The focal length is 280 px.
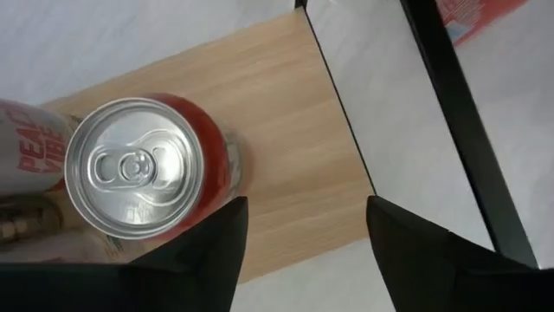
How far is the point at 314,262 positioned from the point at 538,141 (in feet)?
0.800

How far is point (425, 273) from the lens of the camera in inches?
2.69

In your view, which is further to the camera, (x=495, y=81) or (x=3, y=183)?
(x=495, y=81)

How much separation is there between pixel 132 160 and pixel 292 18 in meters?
0.174

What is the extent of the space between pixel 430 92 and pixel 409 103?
2.3 cm

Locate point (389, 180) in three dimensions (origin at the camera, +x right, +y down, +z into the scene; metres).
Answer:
(0.104, 0.021, 0.266)

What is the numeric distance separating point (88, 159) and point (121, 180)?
0.051ft

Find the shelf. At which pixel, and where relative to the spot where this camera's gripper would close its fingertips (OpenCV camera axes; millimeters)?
[294,130], offset (2, -41, 111)

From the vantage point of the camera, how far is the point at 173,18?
0.273m

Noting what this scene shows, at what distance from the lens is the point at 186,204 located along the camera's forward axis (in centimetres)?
10.8

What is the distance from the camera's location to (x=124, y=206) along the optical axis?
108mm

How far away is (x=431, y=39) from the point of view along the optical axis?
99 mm

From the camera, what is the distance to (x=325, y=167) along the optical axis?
0.721ft

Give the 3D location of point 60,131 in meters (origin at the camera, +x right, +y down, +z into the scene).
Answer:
(-0.139, -0.017, 0.175)

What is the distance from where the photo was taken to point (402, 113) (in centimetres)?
26.7

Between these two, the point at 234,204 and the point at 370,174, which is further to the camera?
the point at 370,174

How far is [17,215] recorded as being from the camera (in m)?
0.195

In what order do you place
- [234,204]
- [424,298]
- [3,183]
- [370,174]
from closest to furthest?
1. [424,298]
2. [234,204]
3. [3,183]
4. [370,174]
